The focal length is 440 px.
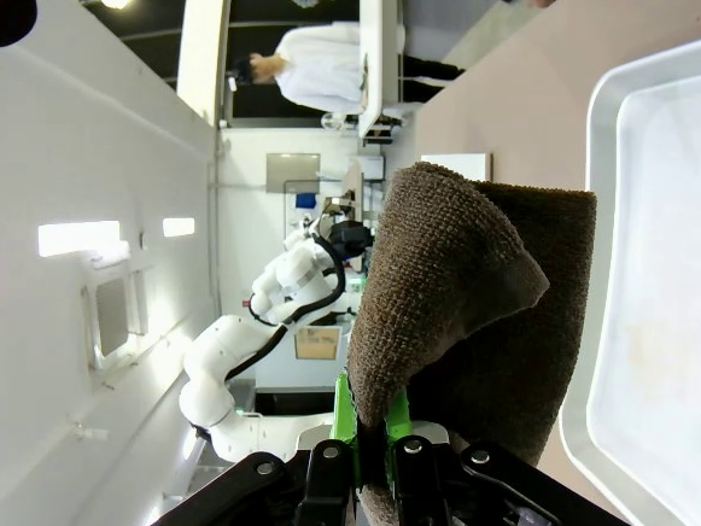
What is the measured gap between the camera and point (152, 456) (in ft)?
10.685

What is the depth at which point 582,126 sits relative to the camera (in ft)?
1.294

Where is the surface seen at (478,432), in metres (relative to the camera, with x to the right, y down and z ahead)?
(0.046, 0.061, 0.147)

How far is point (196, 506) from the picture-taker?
80 mm

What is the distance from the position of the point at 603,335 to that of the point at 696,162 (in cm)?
18.4

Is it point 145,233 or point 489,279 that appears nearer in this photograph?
point 489,279

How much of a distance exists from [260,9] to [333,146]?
262.7 cm

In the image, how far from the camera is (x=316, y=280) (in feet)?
3.501

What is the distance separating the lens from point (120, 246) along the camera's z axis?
308.6 cm

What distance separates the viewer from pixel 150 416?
11.044 ft

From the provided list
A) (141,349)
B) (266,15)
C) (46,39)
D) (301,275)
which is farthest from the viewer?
(266,15)

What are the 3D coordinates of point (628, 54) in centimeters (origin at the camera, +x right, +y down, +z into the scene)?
(24.4, -18.5, 30.5)

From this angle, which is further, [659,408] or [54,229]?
[54,229]

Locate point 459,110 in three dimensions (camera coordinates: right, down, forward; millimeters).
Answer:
(199, -281, 765)

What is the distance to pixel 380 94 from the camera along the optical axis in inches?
68.89

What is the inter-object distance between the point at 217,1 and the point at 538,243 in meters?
7.048

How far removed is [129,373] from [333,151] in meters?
4.288

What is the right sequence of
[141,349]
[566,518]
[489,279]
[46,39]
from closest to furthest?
[566,518] < [489,279] < [46,39] < [141,349]

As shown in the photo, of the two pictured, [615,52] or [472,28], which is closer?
[615,52]

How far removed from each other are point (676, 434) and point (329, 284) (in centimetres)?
89.0

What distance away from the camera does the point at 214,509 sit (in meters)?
0.080

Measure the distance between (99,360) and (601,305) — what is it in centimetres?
300.5

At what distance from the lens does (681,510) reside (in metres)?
0.224
